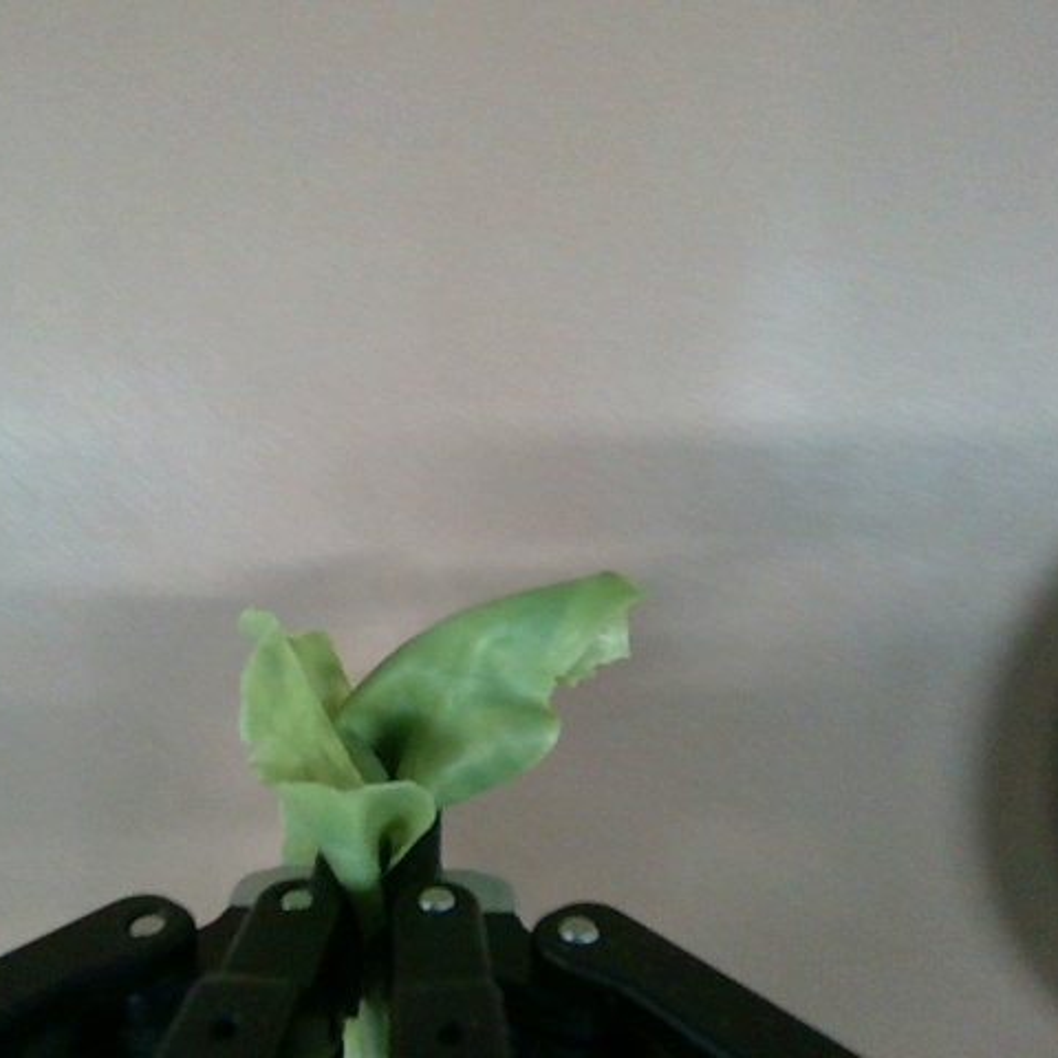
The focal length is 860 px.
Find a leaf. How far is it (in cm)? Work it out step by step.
Pixel: (457, 717)
Opposite edges: (446, 619), (557, 730)
Apparent size = sqrt((557 - 446)^2 + (730 - 619)^2) = 157 px
Actual size: about 2.7 cm
Distance from the camera = focal length * actual size / apparent size = 860 * 2.7 / 157 = 14.8 cm
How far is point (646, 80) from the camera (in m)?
0.230
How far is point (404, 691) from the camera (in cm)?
14.7
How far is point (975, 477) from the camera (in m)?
0.243
